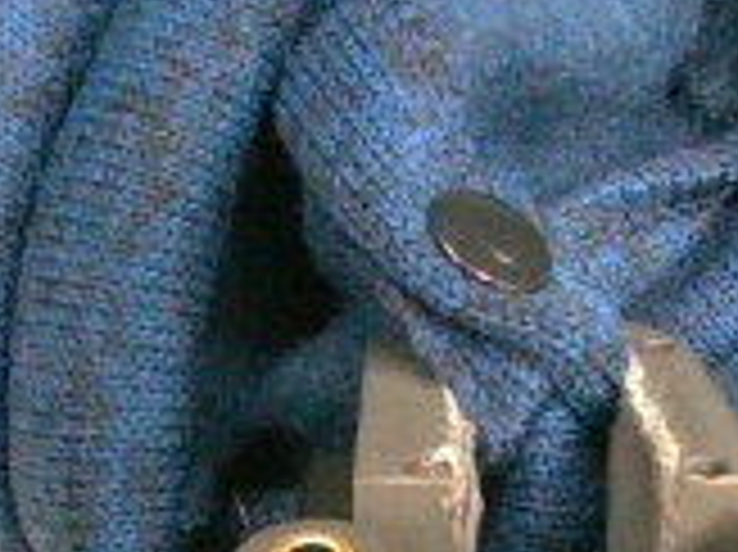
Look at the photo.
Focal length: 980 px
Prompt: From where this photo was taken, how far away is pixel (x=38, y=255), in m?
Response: 0.088 metres

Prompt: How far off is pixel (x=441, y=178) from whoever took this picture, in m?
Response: 0.091 metres

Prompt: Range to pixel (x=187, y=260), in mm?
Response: 88 millimetres

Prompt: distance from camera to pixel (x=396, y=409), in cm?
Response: 8.4 centimetres

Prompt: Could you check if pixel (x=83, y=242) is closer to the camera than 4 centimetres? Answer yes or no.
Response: no

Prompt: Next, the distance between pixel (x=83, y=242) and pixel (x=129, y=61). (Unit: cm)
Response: 1.6 centimetres

